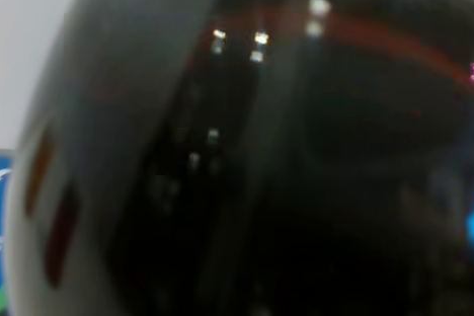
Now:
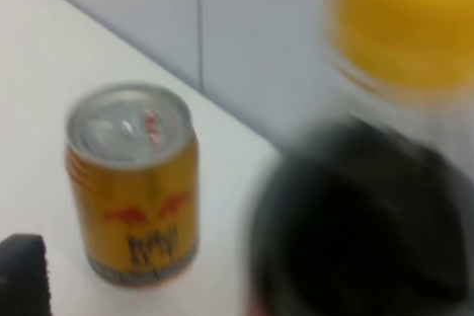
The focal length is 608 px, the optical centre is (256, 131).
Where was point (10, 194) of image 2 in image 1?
out of view
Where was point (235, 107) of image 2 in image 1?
out of view
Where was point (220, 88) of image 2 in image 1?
out of view
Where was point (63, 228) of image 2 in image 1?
out of view
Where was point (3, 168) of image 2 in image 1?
out of view
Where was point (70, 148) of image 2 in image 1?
out of view
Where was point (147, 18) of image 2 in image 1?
out of view
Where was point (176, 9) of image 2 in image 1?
out of view
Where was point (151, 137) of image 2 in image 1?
out of view
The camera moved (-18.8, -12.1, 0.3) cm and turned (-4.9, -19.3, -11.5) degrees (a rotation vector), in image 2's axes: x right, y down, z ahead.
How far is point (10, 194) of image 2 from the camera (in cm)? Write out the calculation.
Same point in image 1: out of view, so can't triangulate
Estimated depth ~ 37.1 cm
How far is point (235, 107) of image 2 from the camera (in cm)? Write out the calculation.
Same point in image 1: out of view, so can't triangulate
Estimated depth ~ 44.4 cm
